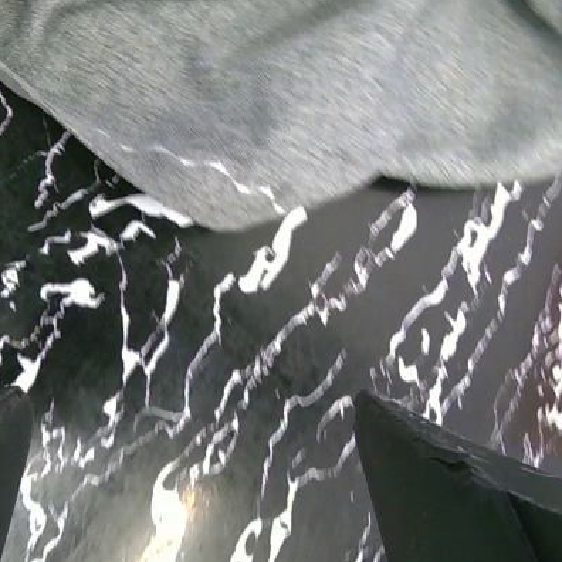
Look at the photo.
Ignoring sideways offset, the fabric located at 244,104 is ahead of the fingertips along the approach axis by 12.7 cm.
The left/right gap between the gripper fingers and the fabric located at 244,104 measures 1.7 cm to the right.
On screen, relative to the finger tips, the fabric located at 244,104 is higher.
